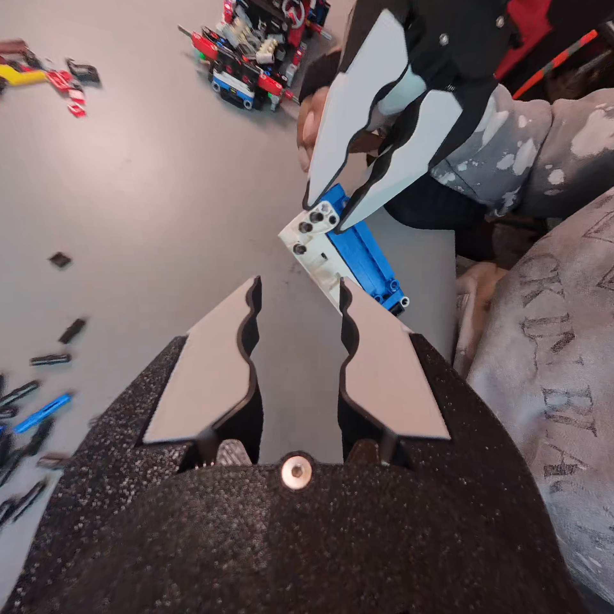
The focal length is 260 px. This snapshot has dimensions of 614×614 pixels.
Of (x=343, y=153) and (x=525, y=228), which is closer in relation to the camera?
(x=343, y=153)

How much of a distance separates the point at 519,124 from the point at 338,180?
19.4 centimetres

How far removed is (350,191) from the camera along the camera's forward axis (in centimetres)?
28.7

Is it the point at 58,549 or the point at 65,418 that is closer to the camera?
the point at 58,549

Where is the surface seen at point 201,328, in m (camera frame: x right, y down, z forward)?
(-0.039, 0.008, 0.096)

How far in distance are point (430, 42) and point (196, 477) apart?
0.706 ft

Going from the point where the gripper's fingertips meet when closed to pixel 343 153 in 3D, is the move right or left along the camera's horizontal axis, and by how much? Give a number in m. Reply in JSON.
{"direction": "right", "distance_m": 0.019}

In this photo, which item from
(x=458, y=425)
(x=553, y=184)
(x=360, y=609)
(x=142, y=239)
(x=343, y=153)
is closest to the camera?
(x=360, y=609)

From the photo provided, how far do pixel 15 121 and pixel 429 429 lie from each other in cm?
31.0

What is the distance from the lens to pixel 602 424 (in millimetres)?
167

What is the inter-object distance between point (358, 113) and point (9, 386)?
0.234m

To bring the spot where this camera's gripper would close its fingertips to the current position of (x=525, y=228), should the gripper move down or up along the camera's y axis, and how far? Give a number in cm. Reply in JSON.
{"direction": "up", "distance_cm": 49.0}

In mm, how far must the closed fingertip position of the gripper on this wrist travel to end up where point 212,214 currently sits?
119

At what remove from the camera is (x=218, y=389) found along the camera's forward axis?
7.3 centimetres

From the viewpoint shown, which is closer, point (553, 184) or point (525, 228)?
point (553, 184)

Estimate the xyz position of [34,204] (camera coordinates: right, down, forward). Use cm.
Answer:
(-18.0, -6.7, 17.0)

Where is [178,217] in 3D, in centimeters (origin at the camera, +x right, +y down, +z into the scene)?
(-10.2, -7.1, 20.4)

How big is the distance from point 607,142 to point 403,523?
1.311ft

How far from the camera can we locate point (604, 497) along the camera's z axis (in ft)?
0.515

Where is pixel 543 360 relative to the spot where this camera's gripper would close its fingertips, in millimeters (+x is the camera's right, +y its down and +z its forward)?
(182, 56, 46)

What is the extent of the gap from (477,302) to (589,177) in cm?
17.3

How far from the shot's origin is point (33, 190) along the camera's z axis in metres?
0.172

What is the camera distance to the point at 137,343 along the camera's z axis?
167 millimetres

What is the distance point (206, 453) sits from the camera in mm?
61

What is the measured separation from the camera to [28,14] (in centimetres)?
21.1

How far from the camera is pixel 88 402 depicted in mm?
148

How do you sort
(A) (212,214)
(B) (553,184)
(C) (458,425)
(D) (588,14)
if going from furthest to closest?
(D) (588,14)
(B) (553,184)
(A) (212,214)
(C) (458,425)
